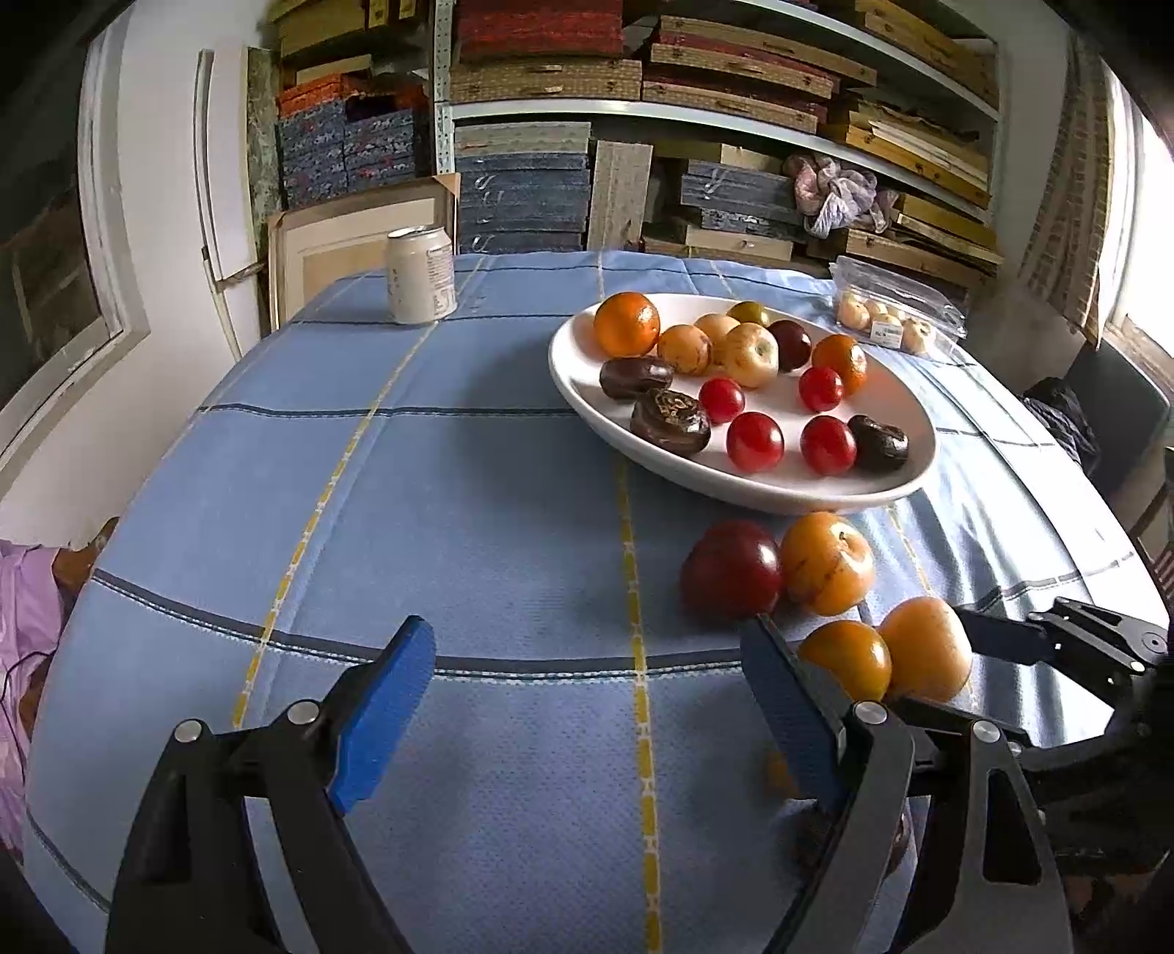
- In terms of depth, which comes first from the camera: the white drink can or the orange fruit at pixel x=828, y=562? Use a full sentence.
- When the white drink can and the orange fruit at pixel x=828, y=562 are compared by distance to the camera, the closer is the orange fruit.
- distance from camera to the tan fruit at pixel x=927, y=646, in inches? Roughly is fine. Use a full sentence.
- As far as I can tell, the tan fruit at pixel x=927, y=646 is 5 inches from the camera.
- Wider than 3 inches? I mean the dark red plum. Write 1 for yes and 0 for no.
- 0
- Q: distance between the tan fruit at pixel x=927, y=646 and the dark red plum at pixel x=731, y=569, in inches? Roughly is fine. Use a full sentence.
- From the tan fruit at pixel x=927, y=646 to the dark red plum it is 3 inches.
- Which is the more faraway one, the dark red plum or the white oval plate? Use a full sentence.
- In terms of distance to the camera, between the dark red plum and the white oval plate the larger belongs to the white oval plate.
